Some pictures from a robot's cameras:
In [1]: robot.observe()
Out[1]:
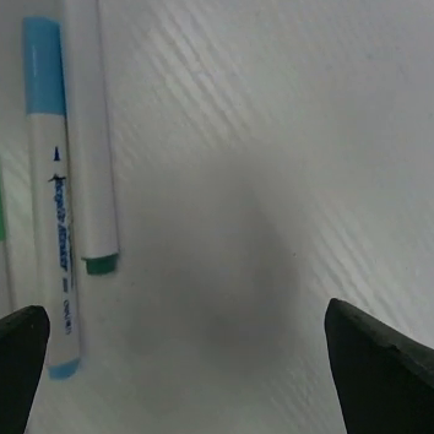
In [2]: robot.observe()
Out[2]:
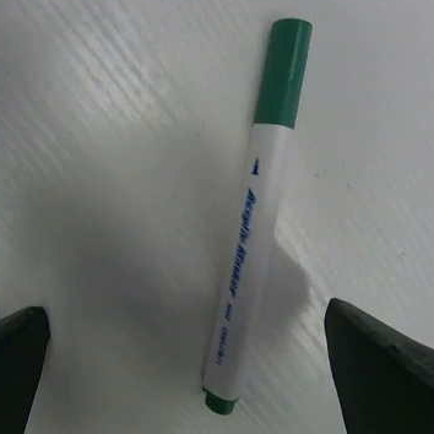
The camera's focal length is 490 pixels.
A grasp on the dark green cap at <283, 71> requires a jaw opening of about 0.012 meters.
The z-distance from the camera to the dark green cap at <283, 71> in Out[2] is 0.141 meters.
